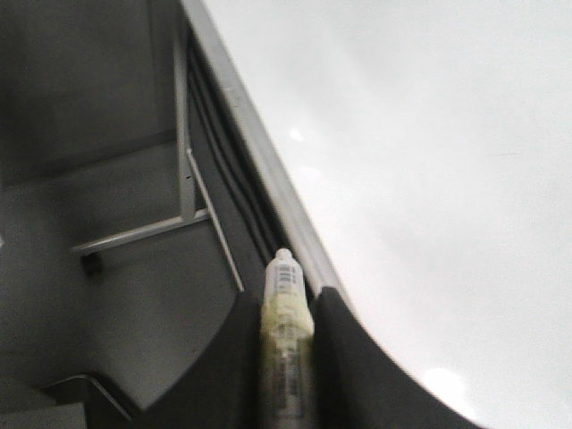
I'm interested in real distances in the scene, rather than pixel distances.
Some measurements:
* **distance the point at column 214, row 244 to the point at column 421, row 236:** 0.918 m.
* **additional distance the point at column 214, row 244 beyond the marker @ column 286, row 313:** 1.049 m.
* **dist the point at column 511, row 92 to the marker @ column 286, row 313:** 0.249 m.
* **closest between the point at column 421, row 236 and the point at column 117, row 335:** The point at column 421, row 236.
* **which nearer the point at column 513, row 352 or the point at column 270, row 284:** The point at column 270, row 284.
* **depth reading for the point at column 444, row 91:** 0.298 m.
